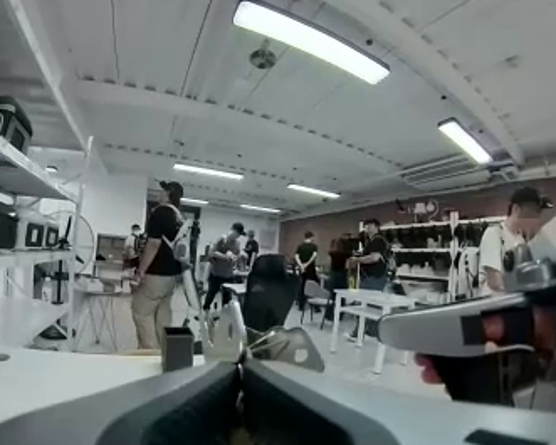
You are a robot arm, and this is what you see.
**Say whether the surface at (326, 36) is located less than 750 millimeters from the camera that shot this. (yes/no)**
no

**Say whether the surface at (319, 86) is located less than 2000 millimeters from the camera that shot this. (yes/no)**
no

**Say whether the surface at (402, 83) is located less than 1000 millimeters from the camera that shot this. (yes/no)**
no

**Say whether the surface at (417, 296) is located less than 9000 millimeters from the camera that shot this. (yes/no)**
yes

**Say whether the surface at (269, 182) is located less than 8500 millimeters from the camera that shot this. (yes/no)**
yes

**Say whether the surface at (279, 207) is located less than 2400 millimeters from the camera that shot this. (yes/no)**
no

